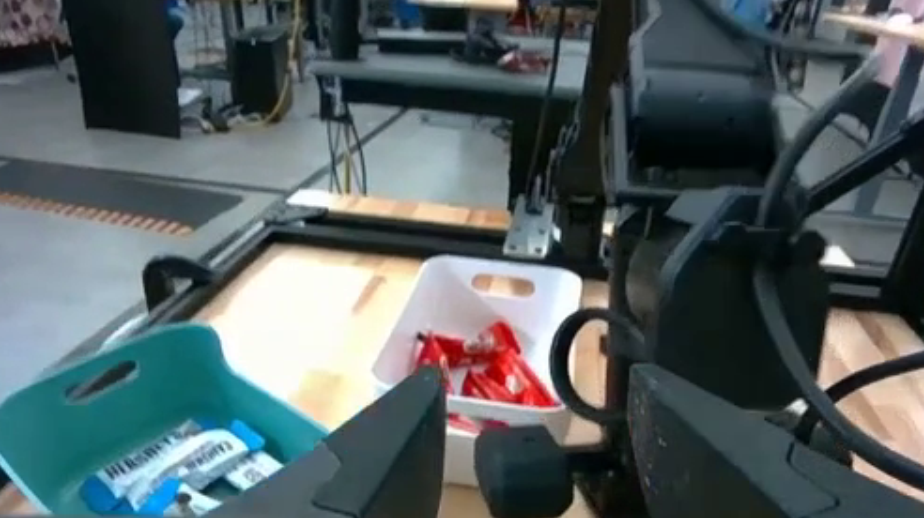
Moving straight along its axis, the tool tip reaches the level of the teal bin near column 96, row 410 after 24.8 cm.
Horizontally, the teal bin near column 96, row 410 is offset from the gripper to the left.
